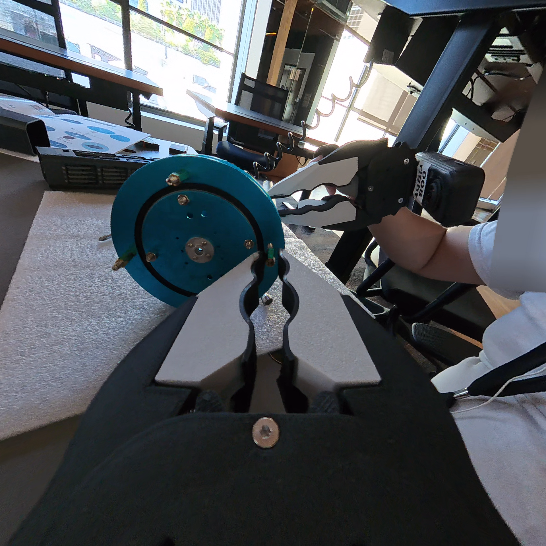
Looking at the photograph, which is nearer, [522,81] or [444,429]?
[444,429]

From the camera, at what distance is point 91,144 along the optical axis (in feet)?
1.394

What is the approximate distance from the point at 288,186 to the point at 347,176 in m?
0.061

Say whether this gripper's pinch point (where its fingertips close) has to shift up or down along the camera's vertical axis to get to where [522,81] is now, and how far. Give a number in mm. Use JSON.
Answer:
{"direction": "up", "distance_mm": 549}

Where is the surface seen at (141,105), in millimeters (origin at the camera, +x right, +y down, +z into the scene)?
(-1592, -2031, 2780)

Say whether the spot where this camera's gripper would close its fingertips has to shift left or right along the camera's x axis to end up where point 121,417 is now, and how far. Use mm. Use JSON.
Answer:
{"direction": "left", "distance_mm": 37}

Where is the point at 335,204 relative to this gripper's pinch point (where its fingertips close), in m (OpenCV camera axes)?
(0.069, -0.061, 0.099)

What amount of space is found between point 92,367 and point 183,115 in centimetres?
375.8

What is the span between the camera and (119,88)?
3.416 feet

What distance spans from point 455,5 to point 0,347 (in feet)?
2.518

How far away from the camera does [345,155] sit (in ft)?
0.745

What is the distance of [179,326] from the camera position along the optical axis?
8.2 cm

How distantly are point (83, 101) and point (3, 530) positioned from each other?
2.018 m

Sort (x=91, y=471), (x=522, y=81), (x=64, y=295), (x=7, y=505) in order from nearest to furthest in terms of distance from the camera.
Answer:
(x=91, y=471)
(x=7, y=505)
(x=64, y=295)
(x=522, y=81)

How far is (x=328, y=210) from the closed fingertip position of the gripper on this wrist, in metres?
0.130

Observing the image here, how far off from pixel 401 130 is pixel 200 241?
1.986ft

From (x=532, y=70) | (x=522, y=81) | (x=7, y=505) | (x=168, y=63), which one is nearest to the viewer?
(x=7, y=505)

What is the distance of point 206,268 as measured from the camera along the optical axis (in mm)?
161

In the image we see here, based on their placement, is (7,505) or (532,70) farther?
(532,70)

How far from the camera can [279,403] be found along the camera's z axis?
0.158 meters

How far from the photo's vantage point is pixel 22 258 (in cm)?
18.8

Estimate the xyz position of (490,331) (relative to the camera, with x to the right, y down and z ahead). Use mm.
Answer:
(288, 78, 304)

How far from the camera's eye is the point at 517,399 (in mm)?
227

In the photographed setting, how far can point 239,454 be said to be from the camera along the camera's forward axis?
4.7 cm

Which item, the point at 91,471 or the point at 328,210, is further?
the point at 328,210

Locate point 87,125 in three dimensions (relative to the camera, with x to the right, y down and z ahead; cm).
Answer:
(-39.4, -31.4, 48.7)

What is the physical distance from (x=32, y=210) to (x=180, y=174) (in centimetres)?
23.2
